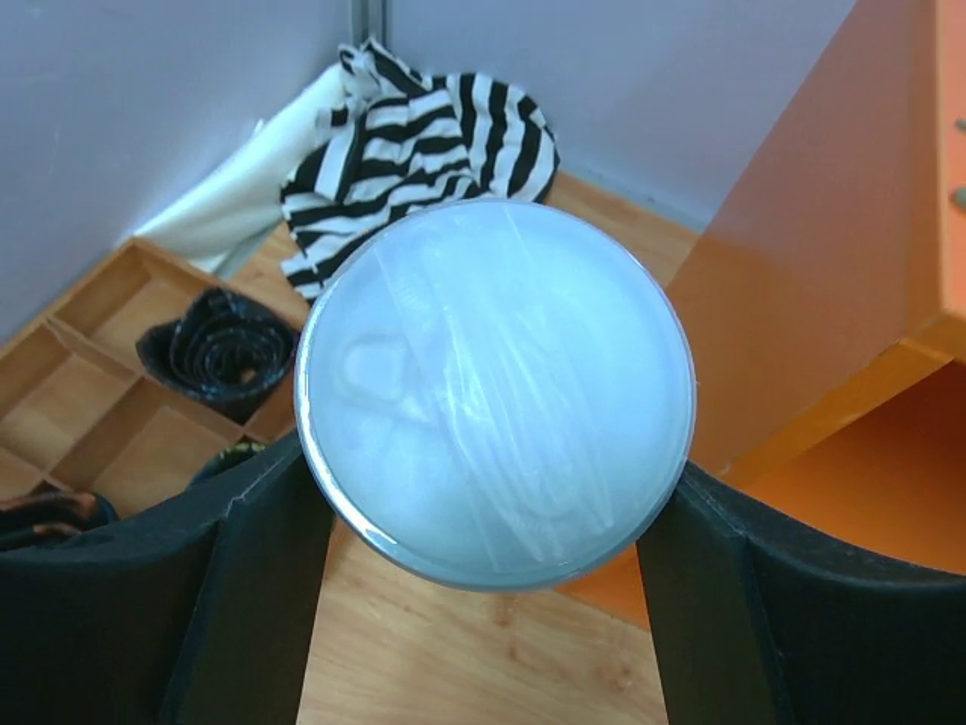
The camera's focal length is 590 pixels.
Camera stays still; the brown tray near [136, 423] moves. Right or left to be horizontally centred? right
To place the brown tray near [136, 423] at the white lid, which direction across the image would it travel, left or right? right
Considering the gripper fingers open to 48 millimeters, is the white lid too wide to fit between them? yes
When the brown tray near [136, 423] is the comparison point, does the white lid sit farther from the camera or closer to it? closer
